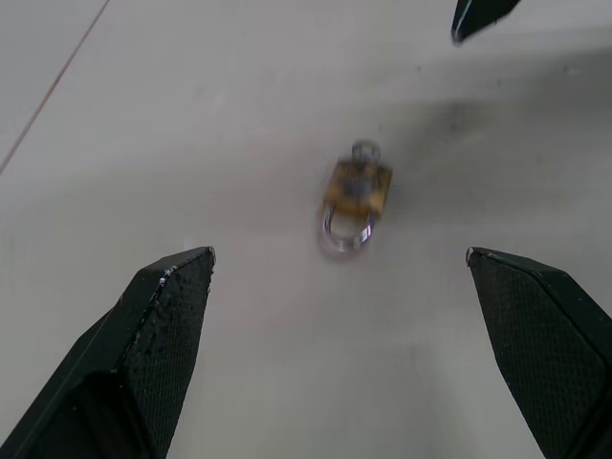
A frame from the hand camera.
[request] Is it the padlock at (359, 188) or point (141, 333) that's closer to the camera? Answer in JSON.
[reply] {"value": "point (141, 333)"}
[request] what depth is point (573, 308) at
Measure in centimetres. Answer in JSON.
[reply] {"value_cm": 6.6}
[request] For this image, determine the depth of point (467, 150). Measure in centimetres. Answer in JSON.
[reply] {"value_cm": 15.3}
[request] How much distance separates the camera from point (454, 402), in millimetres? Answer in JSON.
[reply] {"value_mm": 90}
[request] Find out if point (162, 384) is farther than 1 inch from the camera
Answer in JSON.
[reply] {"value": true}
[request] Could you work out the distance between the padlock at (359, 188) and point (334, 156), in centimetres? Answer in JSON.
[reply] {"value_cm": 2.3}
